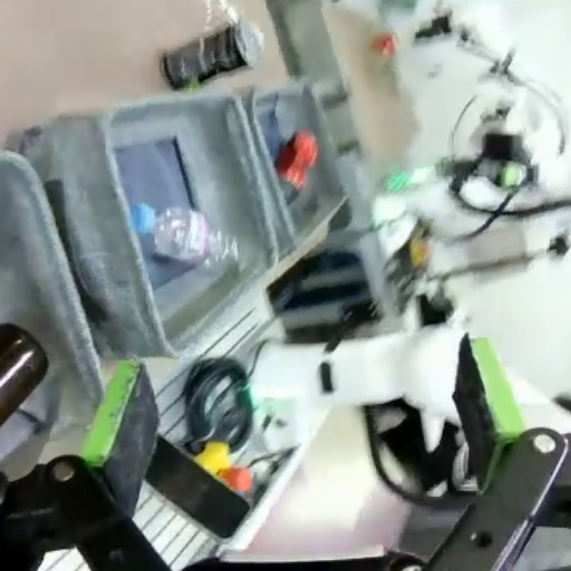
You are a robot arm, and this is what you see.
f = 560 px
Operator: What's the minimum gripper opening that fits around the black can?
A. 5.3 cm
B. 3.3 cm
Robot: A
